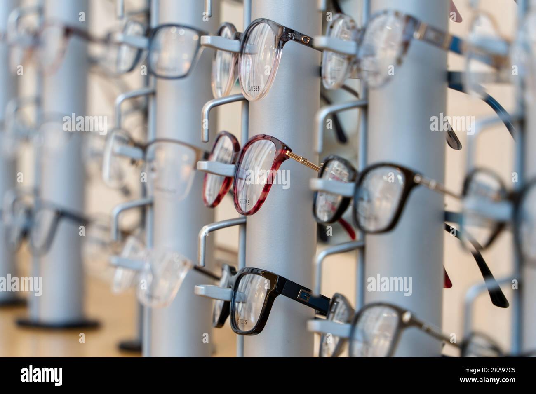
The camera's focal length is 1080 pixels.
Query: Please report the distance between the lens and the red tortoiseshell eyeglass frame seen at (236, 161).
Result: 101.3 cm
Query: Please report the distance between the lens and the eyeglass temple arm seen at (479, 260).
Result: 89.5 cm
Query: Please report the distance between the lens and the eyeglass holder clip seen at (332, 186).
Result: 89.7 cm
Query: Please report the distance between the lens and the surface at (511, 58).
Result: 80.7 cm
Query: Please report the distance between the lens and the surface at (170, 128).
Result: 128.1 cm
